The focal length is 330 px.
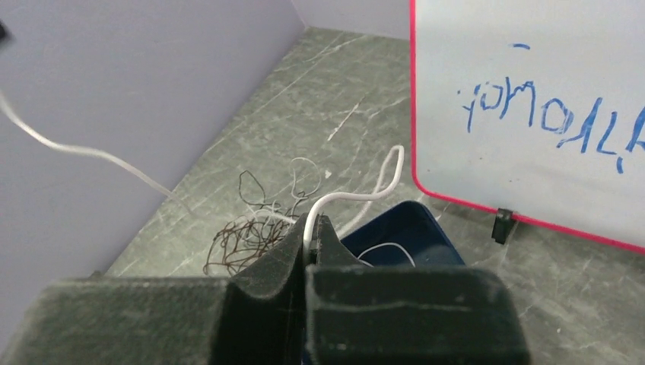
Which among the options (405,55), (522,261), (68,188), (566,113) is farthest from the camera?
(68,188)

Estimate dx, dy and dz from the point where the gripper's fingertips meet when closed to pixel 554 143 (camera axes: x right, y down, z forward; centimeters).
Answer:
(19.3, -5.0, 12.2)

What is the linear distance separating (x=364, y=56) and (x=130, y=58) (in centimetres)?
41.5

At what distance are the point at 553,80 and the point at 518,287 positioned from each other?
189mm

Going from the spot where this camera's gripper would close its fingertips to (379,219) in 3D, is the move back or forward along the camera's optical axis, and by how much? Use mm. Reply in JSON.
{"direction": "forward", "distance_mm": 216}

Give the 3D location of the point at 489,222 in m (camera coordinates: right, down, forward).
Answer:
(0.173, 0.045, 0.354)

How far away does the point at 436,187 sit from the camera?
369 mm

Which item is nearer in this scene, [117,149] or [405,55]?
[405,55]

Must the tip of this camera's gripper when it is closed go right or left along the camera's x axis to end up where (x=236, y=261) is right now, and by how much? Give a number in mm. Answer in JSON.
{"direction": "left", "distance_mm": 134}

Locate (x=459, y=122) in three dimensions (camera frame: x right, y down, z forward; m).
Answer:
(0.128, -0.057, 0.323)

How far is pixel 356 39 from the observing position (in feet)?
2.082

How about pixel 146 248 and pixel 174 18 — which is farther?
pixel 146 248

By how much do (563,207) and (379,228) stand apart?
0.177m

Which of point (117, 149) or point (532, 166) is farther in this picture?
point (117, 149)

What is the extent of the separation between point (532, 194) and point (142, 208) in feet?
2.296

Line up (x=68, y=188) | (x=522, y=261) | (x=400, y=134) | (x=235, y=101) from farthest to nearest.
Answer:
(x=235, y=101) > (x=68, y=188) > (x=400, y=134) > (x=522, y=261)

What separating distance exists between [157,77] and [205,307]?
69.1 cm

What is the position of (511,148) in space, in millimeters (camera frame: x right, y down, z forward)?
(166, -29, 297)

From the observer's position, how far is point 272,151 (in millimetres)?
593

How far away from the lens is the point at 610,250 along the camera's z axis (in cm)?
29.2

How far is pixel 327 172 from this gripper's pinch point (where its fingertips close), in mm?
356

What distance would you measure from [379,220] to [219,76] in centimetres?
50.2

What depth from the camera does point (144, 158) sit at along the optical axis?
655mm

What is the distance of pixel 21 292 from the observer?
612 mm

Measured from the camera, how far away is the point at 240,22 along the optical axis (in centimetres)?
67.4

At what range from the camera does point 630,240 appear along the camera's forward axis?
260 mm

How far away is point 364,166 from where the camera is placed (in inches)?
18.67
